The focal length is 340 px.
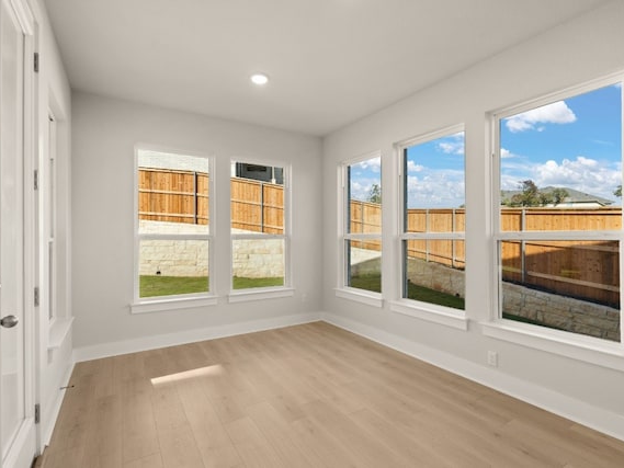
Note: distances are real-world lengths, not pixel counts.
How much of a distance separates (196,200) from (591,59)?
3867 millimetres

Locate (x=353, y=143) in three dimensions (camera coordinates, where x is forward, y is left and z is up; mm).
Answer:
(4455, -547, 1191)

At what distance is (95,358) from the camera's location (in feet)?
11.5

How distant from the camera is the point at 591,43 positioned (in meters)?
2.22

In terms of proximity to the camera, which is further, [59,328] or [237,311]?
[237,311]

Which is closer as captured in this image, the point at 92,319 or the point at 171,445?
the point at 171,445

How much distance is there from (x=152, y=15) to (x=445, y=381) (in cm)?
358

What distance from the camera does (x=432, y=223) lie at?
3.49m

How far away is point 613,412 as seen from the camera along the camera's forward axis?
2.11m

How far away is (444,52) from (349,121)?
1754 mm

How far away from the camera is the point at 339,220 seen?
4779mm

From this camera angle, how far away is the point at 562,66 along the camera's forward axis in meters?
2.37

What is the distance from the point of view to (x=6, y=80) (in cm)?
163

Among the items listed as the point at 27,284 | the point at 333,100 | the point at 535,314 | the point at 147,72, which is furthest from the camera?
the point at 333,100

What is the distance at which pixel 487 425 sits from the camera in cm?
223

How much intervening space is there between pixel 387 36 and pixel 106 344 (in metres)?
3.92

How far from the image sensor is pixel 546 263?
8.54 ft

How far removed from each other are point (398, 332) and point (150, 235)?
2.97m

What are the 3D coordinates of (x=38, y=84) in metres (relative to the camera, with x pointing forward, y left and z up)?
(2.06, 1.62, 0.89)

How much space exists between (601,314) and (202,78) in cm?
372

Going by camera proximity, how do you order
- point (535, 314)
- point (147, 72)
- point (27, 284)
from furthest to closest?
point (147, 72) > point (535, 314) > point (27, 284)

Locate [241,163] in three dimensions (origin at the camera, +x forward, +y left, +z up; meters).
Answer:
(4.50, 0.92, 0.92)

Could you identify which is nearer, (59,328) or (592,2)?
(592,2)
